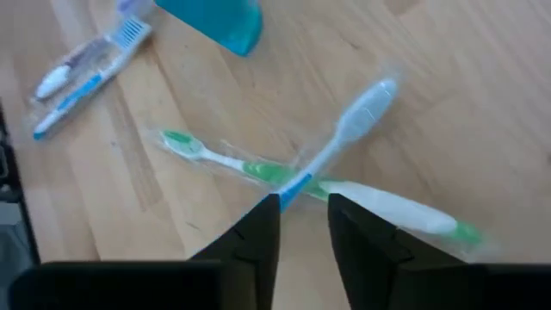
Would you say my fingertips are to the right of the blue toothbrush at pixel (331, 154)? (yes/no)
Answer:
no
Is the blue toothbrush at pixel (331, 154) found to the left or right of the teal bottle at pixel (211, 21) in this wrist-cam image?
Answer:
right
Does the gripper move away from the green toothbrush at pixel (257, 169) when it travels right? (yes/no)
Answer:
yes
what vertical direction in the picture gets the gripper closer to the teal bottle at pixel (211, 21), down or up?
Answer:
up
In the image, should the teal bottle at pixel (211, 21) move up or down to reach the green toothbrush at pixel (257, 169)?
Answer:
down
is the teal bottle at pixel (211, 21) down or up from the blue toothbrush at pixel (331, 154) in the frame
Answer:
up
